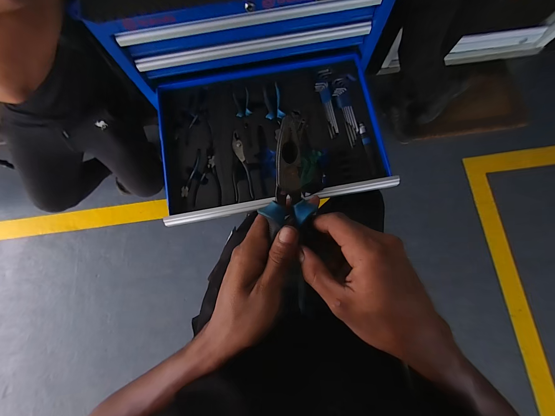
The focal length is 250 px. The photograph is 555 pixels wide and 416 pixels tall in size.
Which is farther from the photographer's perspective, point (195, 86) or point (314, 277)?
point (195, 86)

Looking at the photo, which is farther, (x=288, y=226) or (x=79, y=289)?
(x=79, y=289)

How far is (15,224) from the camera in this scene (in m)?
1.399

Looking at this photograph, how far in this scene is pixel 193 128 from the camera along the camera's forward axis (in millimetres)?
721

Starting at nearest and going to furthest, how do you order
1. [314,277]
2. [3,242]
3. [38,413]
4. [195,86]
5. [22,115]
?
[314,277], [195,86], [22,115], [38,413], [3,242]

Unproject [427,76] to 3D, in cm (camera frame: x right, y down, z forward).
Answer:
(70.9, -62.6, 120.1)

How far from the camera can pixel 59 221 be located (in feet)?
4.541

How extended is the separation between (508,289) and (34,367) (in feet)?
7.890

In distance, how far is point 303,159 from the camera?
26.81 inches

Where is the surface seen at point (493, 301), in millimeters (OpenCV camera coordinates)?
(1171, 507, 1370)

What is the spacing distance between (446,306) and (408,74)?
55.89 inches

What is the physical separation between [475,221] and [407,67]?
92.0 centimetres

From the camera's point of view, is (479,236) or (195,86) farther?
(479,236)

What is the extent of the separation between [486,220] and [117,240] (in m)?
1.996

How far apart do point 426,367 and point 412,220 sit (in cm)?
176.1

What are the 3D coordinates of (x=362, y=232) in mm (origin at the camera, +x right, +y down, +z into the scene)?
(72, 21, 215)

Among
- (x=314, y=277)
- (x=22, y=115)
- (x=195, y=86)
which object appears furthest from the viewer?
(x=22, y=115)

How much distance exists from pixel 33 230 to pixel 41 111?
2.998ft

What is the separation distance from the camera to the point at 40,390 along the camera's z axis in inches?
48.23

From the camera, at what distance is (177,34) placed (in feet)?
1.989

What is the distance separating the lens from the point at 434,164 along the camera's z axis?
1603 mm

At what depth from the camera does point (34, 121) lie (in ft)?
3.043

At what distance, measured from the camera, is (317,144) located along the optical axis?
71.1 cm
